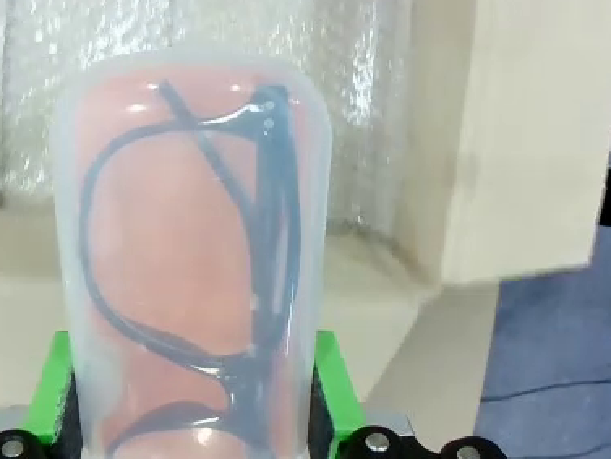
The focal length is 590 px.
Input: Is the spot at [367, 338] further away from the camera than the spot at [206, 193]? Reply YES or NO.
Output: YES
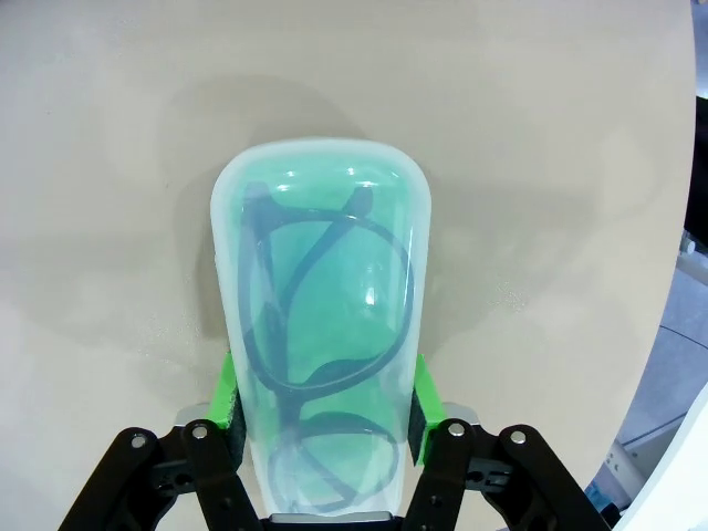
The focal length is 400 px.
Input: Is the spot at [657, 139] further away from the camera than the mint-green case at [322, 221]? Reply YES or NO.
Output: YES
